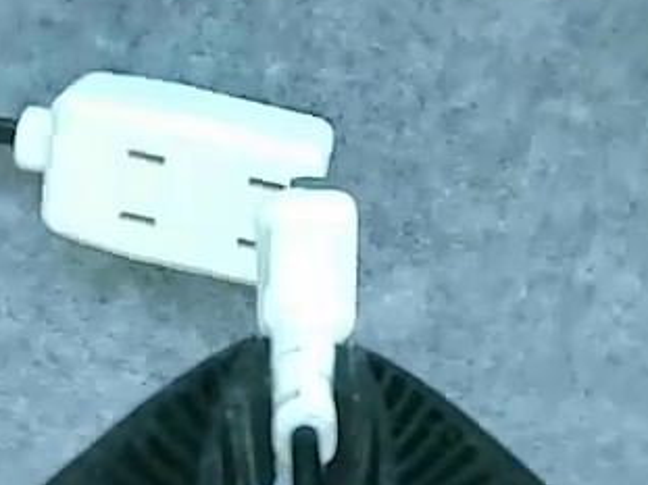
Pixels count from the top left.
Judging from the image, how far is the spot at (378,73) from the spot at (207,250)? Report lengths in centimeters. 4.5 centimeters.
What's the depth to the spot at (378,73)? Report lengths in centimeters. 17.3 centimeters.
From this vantage point, how far off is the spot at (480,80)? Report lengths in centimeters. 17.1 centimeters.
the depth at the spot at (78,396)? Report lengths in centimeters. 20.8 centimeters.
Give me the depth of the spot at (107,394). Report lengths in centimeters. 20.7 centimeters.
what is distance of the spot at (607,190) to the camera
Report lengths in centimeters. 17.6 centimeters.
Give me the depth of the spot at (207,250). Report lengths in centimeters. 17.0 centimeters.
Tell me the distance between the spot at (107,394) and the spot at (480,80). Report lengths in centimeters. 10.4 centimeters.
